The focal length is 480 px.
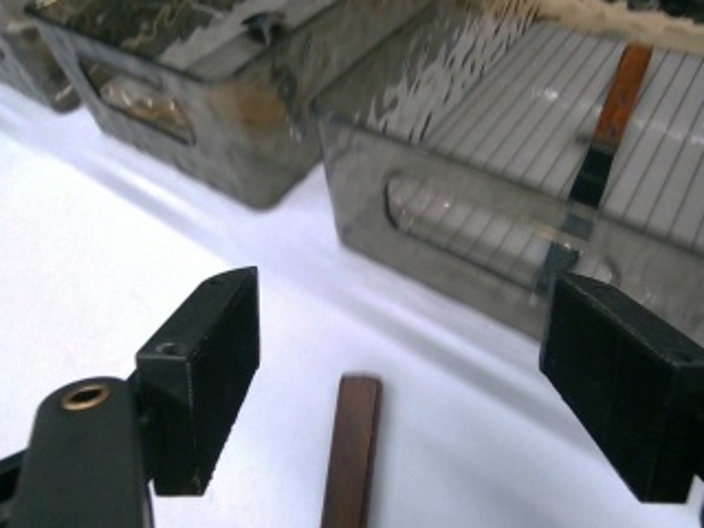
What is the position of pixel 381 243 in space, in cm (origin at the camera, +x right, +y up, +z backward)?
(1.3, 0.9, -20.8)

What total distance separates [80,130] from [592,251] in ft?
1.029

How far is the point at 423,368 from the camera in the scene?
7.40 inches

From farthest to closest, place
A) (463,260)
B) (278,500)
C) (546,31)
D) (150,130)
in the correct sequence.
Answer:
1. (546,31)
2. (150,130)
3. (463,260)
4. (278,500)

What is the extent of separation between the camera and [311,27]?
21.4cm

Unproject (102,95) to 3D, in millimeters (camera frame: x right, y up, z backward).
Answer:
(-140, 95, -268)

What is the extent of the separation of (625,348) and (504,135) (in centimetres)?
21.7

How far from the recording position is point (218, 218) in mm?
247

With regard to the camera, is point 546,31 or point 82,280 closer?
point 82,280

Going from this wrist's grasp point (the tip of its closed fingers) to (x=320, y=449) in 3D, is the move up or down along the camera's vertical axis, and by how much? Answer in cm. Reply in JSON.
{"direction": "down", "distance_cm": 6.0}

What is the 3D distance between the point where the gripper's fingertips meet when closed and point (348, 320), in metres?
0.093

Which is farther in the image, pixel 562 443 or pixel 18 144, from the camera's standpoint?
pixel 18 144

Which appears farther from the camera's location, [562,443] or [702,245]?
[702,245]

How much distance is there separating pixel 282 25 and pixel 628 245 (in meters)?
0.308

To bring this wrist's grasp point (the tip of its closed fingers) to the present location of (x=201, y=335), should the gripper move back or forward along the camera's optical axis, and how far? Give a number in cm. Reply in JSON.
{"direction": "back", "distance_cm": 3.9}

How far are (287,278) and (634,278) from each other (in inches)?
5.45

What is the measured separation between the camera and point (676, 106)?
27.0 cm

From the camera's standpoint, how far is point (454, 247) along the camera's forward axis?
0.604ft

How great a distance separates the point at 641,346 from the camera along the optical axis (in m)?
0.071

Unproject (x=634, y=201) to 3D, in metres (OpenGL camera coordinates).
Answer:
(0.137, 0.030, -0.230)

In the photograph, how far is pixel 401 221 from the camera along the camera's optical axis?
0.196 metres

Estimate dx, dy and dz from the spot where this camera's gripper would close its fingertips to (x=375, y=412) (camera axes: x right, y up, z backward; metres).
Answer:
(-0.001, -0.046, -0.058)

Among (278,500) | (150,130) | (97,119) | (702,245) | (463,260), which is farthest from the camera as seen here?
(97,119)

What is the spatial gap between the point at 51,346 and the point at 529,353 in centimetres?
20.4

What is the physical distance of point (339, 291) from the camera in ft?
0.698

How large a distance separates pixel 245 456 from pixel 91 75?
218 millimetres

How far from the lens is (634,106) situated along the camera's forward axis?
10.76 inches
